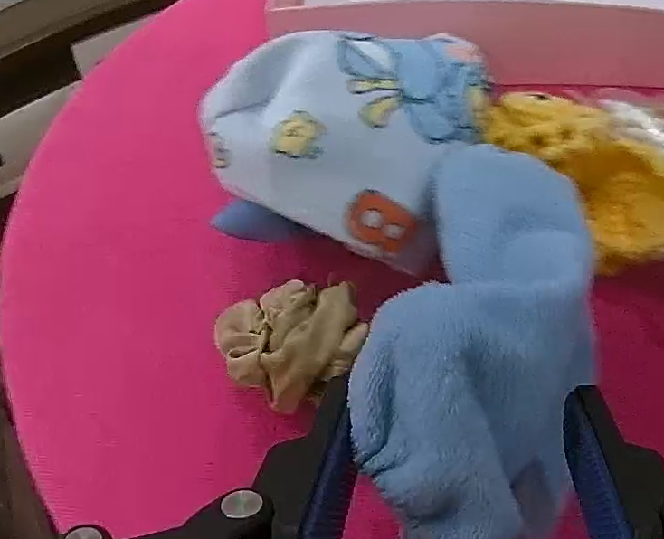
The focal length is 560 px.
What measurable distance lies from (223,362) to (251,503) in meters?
0.104

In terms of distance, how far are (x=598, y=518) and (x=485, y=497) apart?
0.022 m

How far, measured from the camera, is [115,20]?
931 mm

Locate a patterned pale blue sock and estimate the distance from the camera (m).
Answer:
(324, 148), 0.156 m

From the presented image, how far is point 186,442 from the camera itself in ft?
0.541

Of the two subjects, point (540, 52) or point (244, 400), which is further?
point (540, 52)

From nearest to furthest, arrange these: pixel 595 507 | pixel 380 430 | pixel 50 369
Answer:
pixel 595 507 → pixel 380 430 → pixel 50 369

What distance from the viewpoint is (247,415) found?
168 millimetres

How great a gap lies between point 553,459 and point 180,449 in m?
0.108

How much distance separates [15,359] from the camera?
0.191 metres

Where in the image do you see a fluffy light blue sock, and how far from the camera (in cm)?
(487, 338), 10.3 cm

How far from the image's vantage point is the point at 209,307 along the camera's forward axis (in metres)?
0.192

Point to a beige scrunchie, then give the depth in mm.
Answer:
(292,338), 163 mm

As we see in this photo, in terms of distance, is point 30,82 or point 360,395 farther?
point 30,82

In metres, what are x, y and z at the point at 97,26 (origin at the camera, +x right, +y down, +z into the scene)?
(-0.455, -0.429, 0.925)

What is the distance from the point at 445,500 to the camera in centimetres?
9.4

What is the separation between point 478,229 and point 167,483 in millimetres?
114

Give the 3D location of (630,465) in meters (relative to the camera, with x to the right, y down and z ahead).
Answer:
(0.045, 0.031, 0.077)

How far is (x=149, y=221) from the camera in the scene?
21.8cm

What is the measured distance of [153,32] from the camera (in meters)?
0.317
